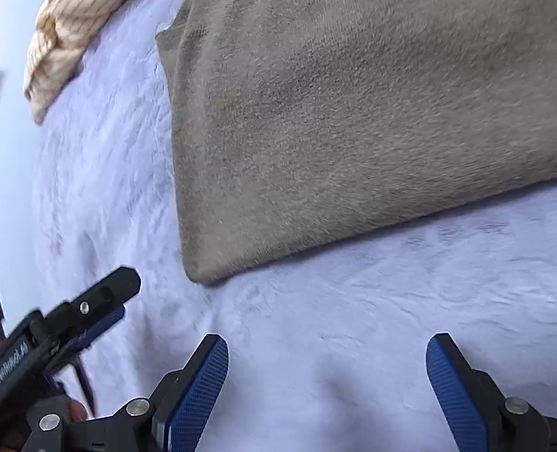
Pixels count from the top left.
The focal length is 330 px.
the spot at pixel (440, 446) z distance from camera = 11.8 cm
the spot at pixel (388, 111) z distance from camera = 13.5 cm
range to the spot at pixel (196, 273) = 21.8 cm
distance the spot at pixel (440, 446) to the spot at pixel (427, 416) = 1.9 cm
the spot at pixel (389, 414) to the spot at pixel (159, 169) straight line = 25.3 cm
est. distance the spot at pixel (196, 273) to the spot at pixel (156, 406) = 14.3 cm
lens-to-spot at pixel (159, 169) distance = 27.6 cm
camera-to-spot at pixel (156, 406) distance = 7.8 cm
